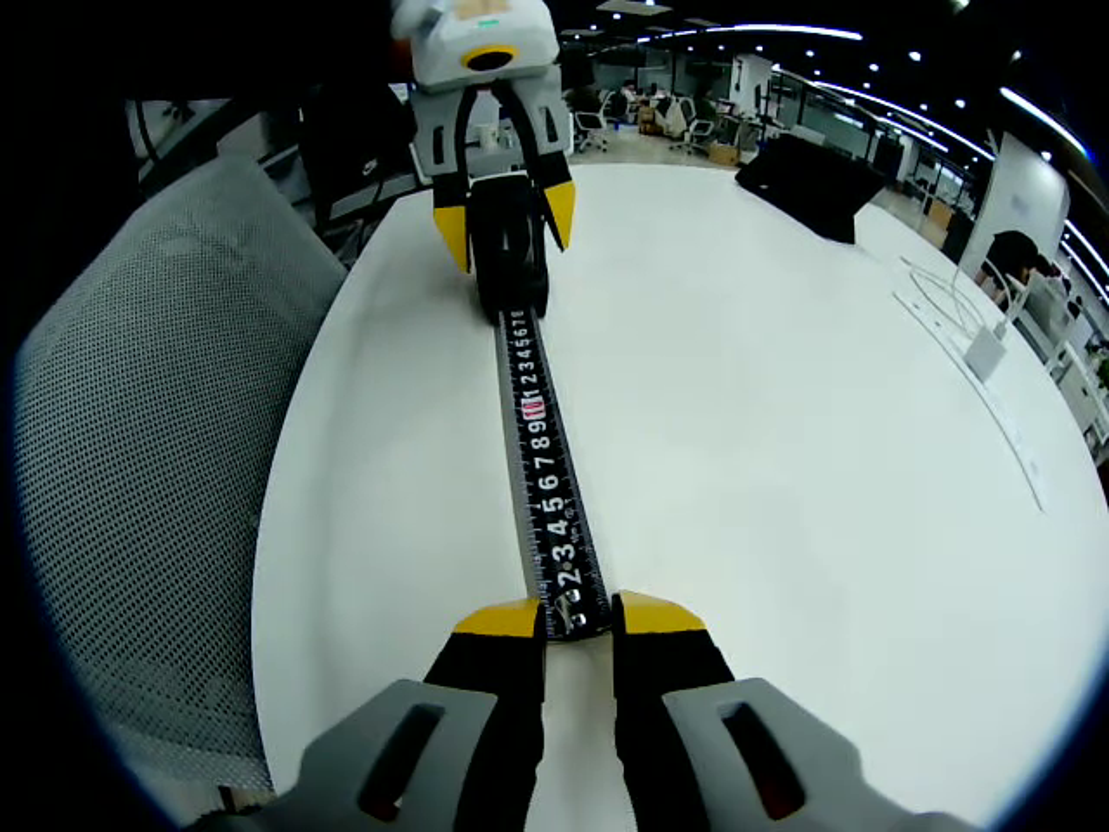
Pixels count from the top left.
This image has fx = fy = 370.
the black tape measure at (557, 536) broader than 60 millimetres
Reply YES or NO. NO
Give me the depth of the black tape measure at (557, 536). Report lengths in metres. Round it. Around 0.14 metres.
